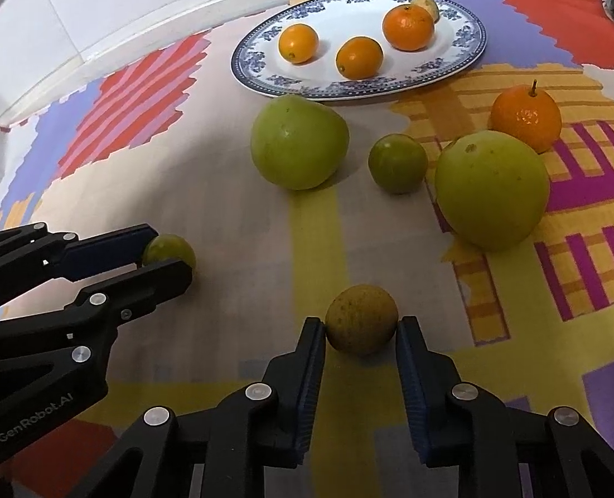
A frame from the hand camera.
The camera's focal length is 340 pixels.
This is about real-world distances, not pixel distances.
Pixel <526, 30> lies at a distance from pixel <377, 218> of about 261 mm.
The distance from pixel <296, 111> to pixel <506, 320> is 130 mm.
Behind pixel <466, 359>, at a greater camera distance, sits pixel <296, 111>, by 31 mm.
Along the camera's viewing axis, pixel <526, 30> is 226 mm out.
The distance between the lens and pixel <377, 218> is 162 mm.
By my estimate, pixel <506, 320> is 122 mm from the camera.
